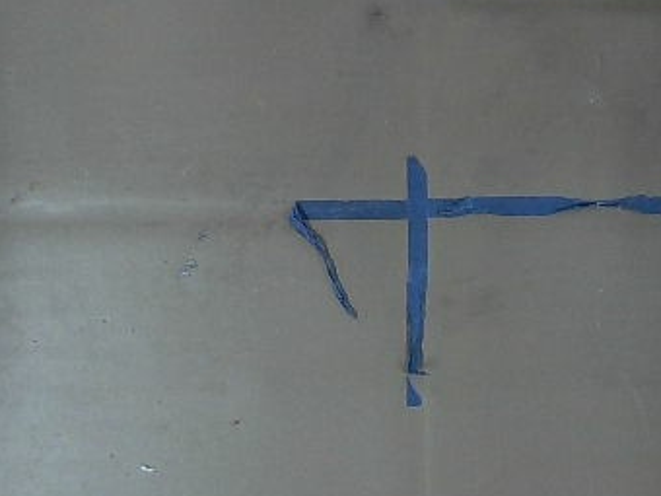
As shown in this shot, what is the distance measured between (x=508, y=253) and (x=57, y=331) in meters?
0.23

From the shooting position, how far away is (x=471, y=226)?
0.46 meters

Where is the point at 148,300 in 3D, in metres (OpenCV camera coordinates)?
(-0.094, 0.027, 0.465)

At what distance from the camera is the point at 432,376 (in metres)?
0.47

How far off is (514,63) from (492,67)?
0.01 m

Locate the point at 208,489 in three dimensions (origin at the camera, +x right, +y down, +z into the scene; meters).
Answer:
(-0.063, 0.126, 0.472)

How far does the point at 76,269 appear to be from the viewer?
0.46 metres

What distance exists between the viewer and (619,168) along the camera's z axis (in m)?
0.46

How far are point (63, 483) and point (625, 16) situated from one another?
37.4cm

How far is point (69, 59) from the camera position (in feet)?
1.49

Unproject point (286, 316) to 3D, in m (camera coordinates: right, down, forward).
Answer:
(-0.023, 0.035, 0.465)

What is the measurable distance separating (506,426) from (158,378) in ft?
0.59

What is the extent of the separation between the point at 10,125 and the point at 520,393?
0.29m

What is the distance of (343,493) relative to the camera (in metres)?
0.47

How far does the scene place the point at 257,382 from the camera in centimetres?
46.8

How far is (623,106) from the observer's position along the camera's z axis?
458mm

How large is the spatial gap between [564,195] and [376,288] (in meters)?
0.11

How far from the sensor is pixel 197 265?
46.3cm
